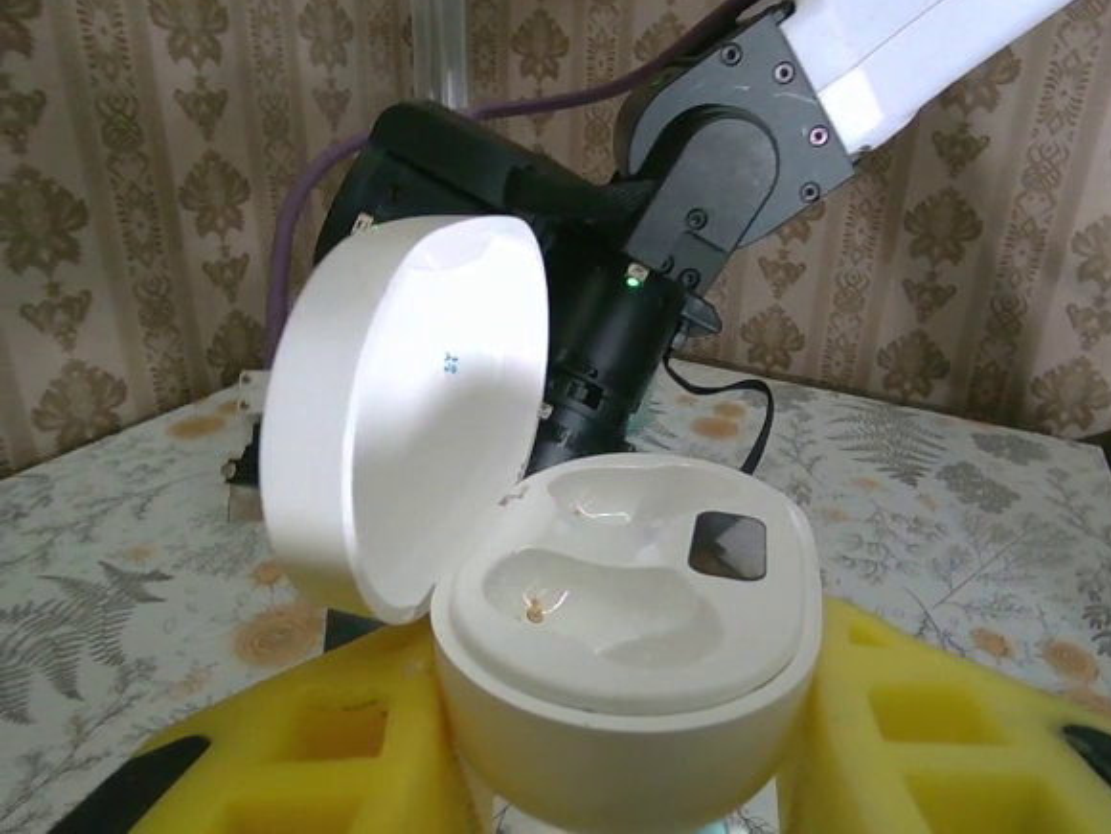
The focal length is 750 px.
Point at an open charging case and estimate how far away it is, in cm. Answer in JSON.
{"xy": [613, 652], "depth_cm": 6.8}
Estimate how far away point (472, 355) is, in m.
0.097
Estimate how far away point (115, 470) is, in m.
0.509
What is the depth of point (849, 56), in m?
0.231
